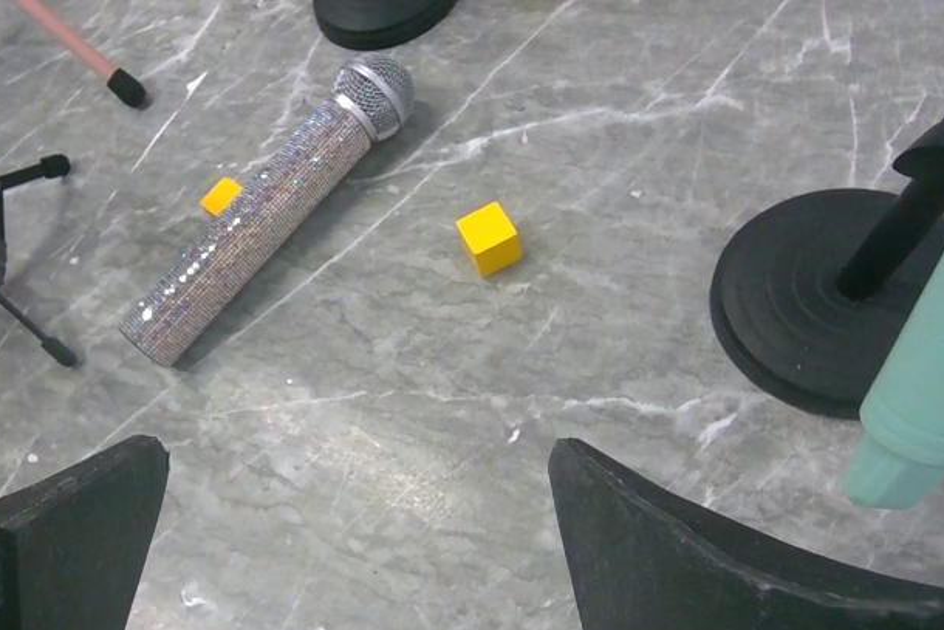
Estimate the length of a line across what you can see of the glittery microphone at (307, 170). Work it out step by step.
Real span ≈ 22.5 cm
Endpoints: (145, 355), (401, 65)
Span in the image = √((401 - 145)² + (355 - 65)²) = 387 px
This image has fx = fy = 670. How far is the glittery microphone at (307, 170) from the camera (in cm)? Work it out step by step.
Distance = focal length · real span / span in the image = 670 · 22.5 / 387 = 39.0 cm
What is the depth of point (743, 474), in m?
0.300
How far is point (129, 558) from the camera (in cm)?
13.0
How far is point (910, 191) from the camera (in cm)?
23.6
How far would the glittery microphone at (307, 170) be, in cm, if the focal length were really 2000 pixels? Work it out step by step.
Distance = focal length · real span / span in the image = 2000 · 22.5 / 387 = 116.3 cm
